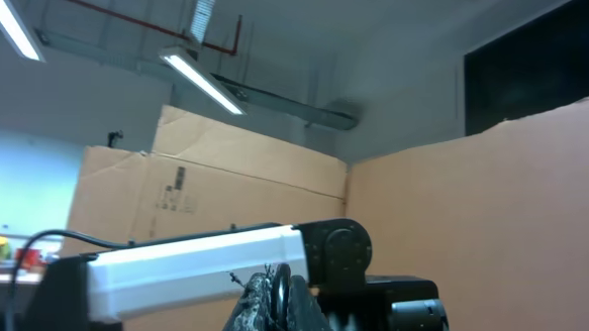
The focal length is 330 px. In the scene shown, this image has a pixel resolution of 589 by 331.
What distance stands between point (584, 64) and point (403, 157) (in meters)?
1.612

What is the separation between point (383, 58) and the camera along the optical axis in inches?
117.61

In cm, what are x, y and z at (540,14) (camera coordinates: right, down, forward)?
(153.0, -94.1, 207.8)

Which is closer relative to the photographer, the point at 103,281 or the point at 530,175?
the point at 103,281

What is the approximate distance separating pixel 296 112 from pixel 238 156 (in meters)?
2.507

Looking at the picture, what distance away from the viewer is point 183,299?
27.0cm

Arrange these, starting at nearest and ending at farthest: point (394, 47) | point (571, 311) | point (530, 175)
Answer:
point (571, 311) < point (530, 175) < point (394, 47)

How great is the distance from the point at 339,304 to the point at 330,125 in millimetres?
3384

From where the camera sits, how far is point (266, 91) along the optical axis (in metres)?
3.319

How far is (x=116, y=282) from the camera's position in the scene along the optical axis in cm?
26.2

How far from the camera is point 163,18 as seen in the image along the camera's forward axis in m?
3.496

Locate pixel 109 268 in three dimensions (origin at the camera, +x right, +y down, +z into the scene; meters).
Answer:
(-0.152, 0.085, 0.263)

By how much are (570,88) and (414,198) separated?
162.1 centimetres

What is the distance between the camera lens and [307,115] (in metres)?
3.504

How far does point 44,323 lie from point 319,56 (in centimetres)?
334.8

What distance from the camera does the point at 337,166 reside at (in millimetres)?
1154

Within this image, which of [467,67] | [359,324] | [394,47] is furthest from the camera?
[394,47]

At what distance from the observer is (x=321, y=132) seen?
12.591ft

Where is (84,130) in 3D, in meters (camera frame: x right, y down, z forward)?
(-2.306, -0.383, 3.525)

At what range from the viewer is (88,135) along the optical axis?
352.8cm

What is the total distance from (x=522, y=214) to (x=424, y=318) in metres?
0.383

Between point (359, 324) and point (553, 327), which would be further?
point (553, 327)

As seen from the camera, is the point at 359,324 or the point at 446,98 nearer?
the point at 359,324
